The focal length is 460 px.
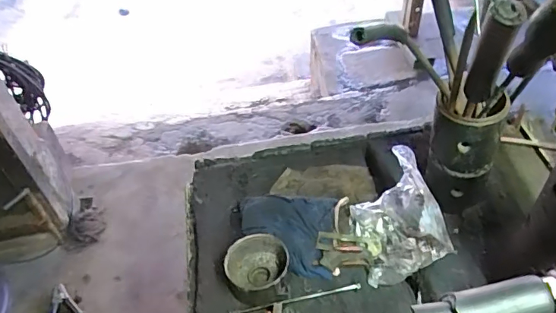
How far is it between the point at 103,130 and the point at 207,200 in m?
2.01

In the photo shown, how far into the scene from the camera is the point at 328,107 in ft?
8.31

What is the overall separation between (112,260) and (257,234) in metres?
1.20

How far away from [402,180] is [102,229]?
1.39 m

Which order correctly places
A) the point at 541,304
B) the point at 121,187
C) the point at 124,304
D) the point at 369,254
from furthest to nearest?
the point at 121,187 > the point at 124,304 > the point at 369,254 > the point at 541,304

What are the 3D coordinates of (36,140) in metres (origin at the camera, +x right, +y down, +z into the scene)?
(-0.803, -0.052, 1.533)

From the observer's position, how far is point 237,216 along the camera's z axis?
2.236ft

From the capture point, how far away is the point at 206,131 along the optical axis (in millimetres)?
2491

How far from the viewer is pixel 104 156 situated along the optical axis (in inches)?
96.74

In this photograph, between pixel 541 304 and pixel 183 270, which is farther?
pixel 183 270

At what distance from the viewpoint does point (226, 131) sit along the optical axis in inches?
98.45

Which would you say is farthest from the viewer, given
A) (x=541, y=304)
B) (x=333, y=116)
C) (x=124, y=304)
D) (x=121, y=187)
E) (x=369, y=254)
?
(x=333, y=116)

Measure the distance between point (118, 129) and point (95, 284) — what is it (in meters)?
1.14

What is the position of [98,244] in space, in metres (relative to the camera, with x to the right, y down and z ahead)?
(-0.658, 0.321, 1.691)

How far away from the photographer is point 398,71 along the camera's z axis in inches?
107.16

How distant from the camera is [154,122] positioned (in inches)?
100.87

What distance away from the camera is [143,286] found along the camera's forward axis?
1.54 m

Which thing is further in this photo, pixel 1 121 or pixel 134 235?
pixel 134 235

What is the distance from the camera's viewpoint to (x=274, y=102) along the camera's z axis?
9.111ft

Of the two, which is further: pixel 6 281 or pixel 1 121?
pixel 6 281

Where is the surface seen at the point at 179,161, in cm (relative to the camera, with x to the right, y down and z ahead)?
(-41.0, 2.1, 192.6)

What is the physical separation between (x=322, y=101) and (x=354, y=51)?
0.55 meters

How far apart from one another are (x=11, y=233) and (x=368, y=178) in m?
1.49
